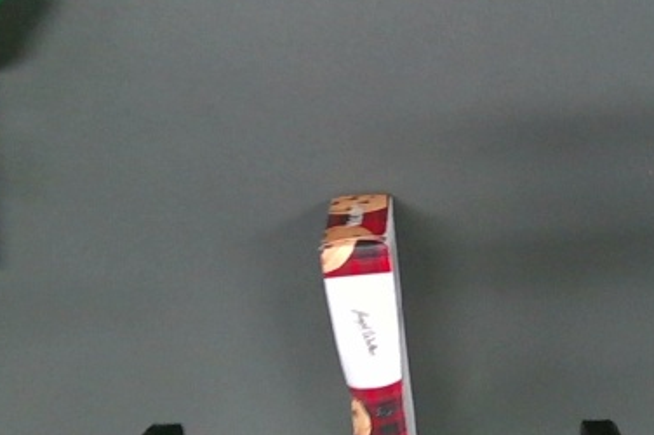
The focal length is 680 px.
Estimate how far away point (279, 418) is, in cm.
50.4
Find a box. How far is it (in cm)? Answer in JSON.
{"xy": [373, 369], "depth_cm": 38.9}
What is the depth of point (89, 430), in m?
0.51
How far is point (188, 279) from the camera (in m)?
0.46
